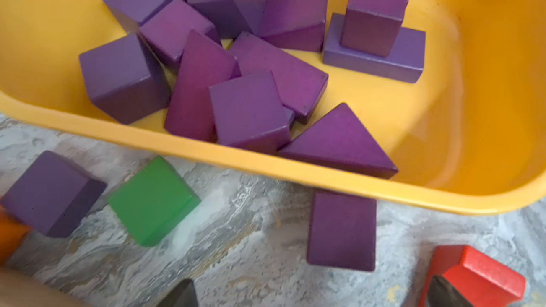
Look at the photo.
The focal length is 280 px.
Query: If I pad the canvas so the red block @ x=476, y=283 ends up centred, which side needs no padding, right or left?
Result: left
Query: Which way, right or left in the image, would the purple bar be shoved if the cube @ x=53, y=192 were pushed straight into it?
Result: right
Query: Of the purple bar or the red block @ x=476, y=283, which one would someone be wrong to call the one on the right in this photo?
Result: the purple bar
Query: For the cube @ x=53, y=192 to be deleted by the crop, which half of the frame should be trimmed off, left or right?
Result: left
